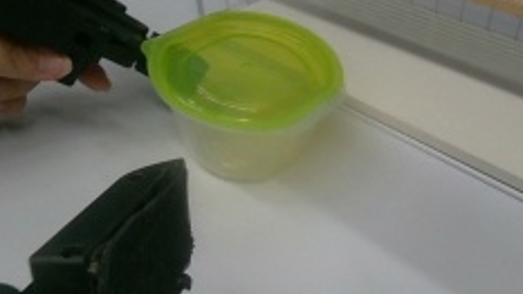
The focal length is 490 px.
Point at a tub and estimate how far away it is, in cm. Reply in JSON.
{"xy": [245, 90], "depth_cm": 29.0}
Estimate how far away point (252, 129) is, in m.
0.25
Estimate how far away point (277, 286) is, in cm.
24.1
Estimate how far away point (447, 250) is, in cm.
25.9
